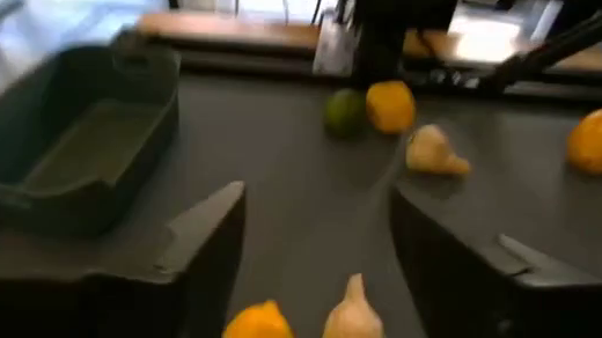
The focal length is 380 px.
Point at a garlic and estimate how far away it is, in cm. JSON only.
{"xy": [430, 154], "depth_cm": 35.7}
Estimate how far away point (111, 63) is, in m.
0.41
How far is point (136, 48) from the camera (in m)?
0.41
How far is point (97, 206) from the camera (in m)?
0.30
